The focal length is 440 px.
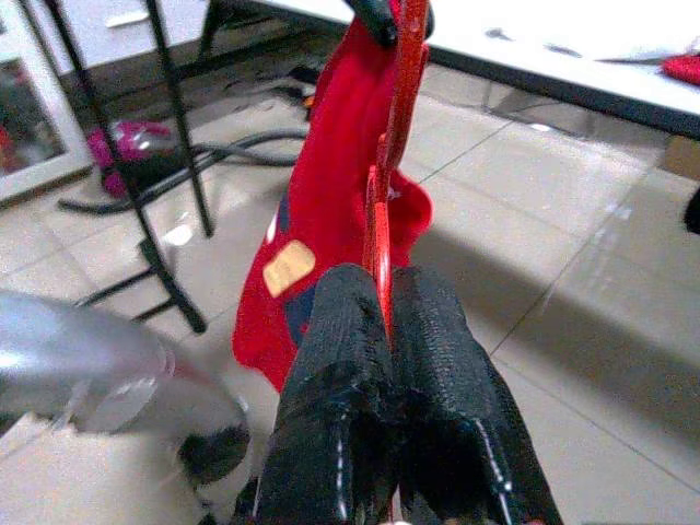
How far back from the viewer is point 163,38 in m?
0.927

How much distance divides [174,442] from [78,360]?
19.8 centimetres

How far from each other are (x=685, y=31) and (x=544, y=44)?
0.119 meters

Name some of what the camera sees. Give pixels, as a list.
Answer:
- garment (329,218)
- hanger (384,256)

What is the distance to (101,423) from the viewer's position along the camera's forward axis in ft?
1.303

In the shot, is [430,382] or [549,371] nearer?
[430,382]

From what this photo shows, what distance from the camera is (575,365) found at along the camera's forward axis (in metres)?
0.955

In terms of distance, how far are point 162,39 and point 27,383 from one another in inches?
32.65

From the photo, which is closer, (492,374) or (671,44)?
(492,374)

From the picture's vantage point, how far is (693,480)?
2.587 ft

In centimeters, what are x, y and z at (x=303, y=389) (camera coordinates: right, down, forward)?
(-0.6, 1.8, 6.2)

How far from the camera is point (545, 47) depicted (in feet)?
1.507

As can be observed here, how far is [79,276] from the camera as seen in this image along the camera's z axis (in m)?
1.247

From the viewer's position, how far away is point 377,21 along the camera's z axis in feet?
0.648

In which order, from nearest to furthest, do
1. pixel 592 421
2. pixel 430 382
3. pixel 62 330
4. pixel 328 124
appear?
1. pixel 430 382
2. pixel 328 124
3. pixel 62 330
4. pixel 592 421

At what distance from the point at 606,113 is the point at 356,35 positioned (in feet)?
0.915

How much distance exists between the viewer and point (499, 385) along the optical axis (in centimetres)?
6.4

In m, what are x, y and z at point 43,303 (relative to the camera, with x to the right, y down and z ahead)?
(-0.254, 0.036, 0.367)
